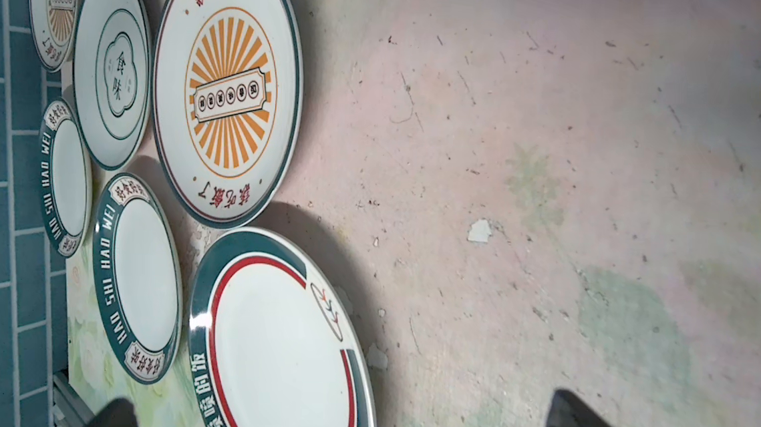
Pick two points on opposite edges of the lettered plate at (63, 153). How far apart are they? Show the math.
Real span ≈ 17.7 cm
Edges: (58, 99), (72, 253)
Apparent span = √((72 − 58)² + (253 − 99)²) = 155 px
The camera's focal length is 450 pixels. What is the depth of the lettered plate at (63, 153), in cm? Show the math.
Depth = focal length × real span / apparent span = 450 × 17.7 / 155 = 51.4 cm
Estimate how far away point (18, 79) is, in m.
0.594
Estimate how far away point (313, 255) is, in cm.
28.3
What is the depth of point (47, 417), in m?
0.653
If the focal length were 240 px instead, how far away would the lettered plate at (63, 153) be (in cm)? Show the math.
Depth = focal length × real span / apparent span = 240 × 17.7 / 155 = 27.4 cm
